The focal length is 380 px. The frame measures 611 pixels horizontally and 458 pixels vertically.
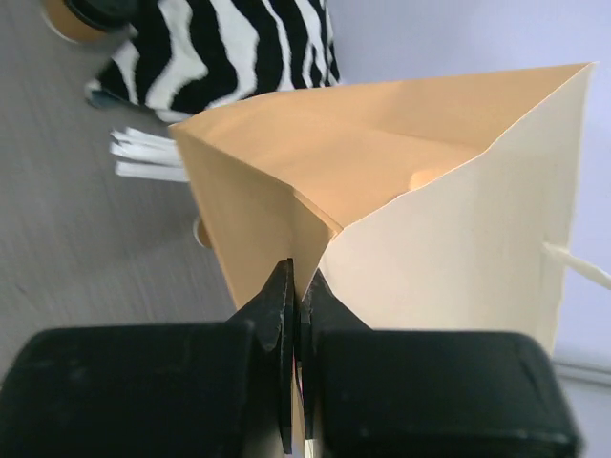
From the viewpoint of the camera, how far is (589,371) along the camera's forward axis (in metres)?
0.58

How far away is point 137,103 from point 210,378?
1.892 ft

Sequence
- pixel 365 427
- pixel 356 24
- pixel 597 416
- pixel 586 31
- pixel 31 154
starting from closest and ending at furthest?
1. pixel 365 427
2. pixel 31 154
3. pixel 586 31
4. pixel 597 416
5. pixel 356 24

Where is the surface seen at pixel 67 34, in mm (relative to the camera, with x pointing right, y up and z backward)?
(-304, 246, -469)

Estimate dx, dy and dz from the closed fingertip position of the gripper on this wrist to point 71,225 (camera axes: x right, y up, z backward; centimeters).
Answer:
(-30.7, 2.2, -33.7)

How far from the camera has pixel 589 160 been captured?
1.730 ft

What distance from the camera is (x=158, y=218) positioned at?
1.912ft

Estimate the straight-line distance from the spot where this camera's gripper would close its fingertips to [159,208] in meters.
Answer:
0.49

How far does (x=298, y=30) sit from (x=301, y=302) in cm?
59.3

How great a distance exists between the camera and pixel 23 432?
0.097ft

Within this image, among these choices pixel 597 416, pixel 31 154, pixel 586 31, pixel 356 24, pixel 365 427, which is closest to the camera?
pixel 365 427

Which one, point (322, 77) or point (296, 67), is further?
point (322, 77)

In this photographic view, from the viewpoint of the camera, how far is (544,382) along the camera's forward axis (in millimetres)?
32

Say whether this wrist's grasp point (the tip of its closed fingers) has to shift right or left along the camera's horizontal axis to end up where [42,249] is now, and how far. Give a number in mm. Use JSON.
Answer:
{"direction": "left", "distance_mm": 326}

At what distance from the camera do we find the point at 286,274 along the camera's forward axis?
12.9 cm

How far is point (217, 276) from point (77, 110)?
1.092 ft

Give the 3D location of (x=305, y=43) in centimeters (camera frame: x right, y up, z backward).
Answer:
(-0.3, 30.3, -60.7)

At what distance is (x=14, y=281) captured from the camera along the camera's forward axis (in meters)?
0.44

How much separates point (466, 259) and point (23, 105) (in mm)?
520

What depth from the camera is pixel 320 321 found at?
3.46 inches

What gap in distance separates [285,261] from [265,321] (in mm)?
56

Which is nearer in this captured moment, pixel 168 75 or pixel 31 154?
pixel 31 154

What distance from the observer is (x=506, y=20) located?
0.54 metres

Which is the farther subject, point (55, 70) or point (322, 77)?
point (322, 77)

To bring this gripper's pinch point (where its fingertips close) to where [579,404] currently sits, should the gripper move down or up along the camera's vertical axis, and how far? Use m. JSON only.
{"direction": "down", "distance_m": 0.249}

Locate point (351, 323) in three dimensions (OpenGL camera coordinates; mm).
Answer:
(10, -22, -86)

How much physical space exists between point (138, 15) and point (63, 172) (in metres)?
0.25
